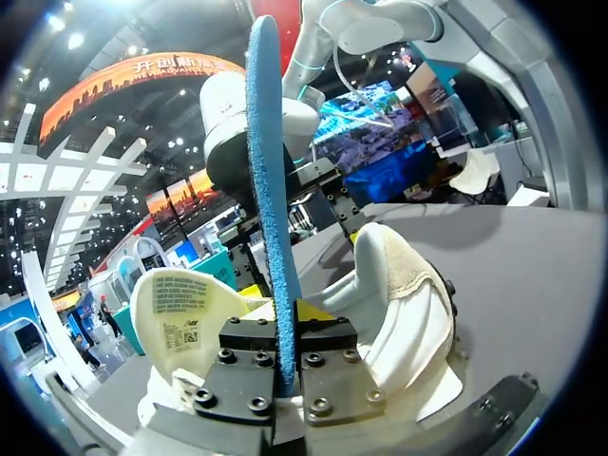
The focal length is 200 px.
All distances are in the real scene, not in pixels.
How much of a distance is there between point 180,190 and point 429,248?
22.946 ft

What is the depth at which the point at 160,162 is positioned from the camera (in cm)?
504.4

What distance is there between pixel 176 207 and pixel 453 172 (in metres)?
7.447

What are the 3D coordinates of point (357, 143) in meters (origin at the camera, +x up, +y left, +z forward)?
(1.014, -0.734, 2.222)

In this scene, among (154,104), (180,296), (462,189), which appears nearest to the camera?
(180,296)

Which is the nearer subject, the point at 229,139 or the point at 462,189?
the point at 229,139

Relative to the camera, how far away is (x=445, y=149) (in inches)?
148.04

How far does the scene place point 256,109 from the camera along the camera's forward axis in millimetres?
77

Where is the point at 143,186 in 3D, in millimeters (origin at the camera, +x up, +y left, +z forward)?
(1379, 5194, 5271)

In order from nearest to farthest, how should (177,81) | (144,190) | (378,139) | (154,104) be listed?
(378,139)
(177,81)
(154,104)
(144,190)

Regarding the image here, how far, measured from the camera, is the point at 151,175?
510.0 centimetres

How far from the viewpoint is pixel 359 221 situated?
0.158m

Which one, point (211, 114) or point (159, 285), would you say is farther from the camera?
point (211, 114)

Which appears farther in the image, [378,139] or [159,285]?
[378,139]

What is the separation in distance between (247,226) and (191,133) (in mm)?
6286

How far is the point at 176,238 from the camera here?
5.721 meters

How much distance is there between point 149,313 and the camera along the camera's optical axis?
8.8cm

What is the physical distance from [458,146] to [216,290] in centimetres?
549.0

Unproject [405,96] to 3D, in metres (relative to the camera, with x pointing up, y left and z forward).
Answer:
(3.395, -2.798, 3.841)

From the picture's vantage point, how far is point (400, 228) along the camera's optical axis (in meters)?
0.407

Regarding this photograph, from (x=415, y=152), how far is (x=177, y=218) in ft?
21.574

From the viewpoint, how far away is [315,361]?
2.40 inches

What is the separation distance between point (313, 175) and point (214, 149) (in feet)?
0.289
